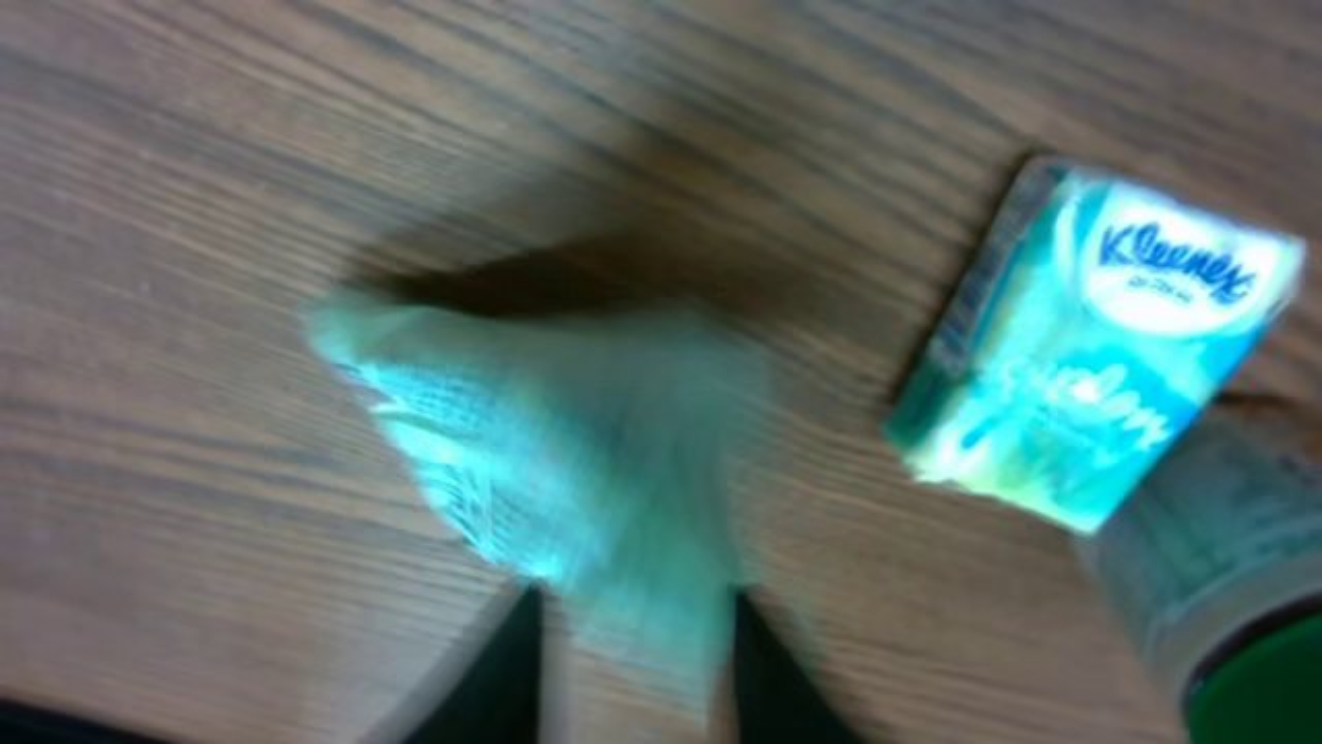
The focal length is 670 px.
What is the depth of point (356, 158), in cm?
15.5
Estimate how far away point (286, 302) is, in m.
0.177
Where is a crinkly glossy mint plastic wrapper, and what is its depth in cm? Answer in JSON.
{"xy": [1126, 290], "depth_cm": 13.0}
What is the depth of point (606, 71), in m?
0.141
